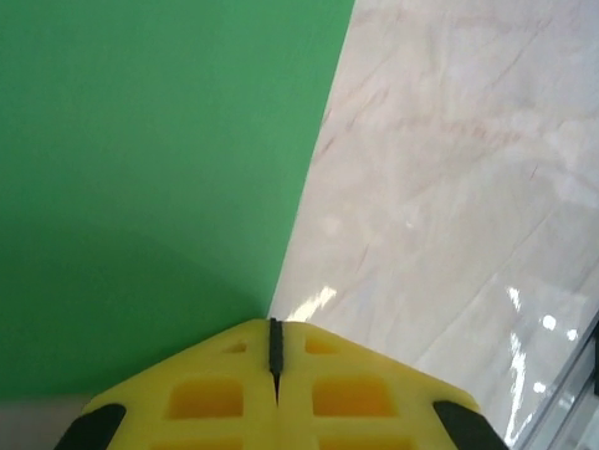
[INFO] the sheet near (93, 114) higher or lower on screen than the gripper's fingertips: higher
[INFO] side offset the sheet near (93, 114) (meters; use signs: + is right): -0.025
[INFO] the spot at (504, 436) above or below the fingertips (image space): below
